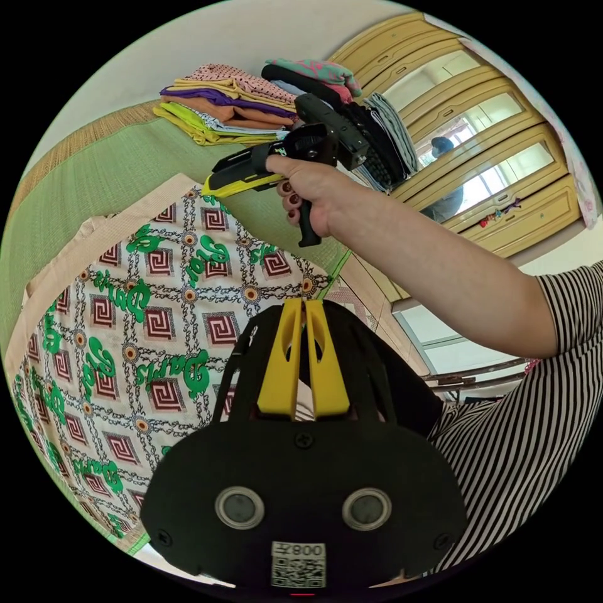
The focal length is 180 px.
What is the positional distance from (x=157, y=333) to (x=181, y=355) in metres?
0.048

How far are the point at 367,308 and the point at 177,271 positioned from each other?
149.2cm

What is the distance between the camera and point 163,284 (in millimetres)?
220

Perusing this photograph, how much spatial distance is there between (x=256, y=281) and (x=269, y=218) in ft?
0.616

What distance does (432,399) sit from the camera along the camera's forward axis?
308 mm

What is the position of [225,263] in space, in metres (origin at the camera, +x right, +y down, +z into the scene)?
(-0.136, -0.076, 0.283)

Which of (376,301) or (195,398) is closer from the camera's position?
(195,398)

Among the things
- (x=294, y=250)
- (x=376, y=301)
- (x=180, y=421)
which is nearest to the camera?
(x=180, y=421)

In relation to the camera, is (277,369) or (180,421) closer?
(277,369)

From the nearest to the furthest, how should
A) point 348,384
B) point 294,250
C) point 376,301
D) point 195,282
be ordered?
point 348,384 → point 195,282 → point 294,250 → point 376,301

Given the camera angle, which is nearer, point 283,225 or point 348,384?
point 348,384

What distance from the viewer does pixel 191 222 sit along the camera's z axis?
268mm

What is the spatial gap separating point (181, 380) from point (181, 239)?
0.747ft

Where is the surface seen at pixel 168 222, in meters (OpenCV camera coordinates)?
(-0.244, -0.154, 0.242)

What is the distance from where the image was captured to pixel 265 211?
388 millimetres

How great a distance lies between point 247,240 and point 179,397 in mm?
291

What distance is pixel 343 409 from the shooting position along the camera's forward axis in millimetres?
62

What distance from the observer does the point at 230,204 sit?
33.7cm

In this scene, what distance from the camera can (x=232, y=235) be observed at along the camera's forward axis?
0.305m

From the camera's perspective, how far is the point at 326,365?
3.06 inches

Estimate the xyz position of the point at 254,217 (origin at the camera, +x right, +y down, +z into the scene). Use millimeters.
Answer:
(-112, -204, 365)

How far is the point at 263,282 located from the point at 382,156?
2.816ft

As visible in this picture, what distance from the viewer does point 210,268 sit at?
0.267 m
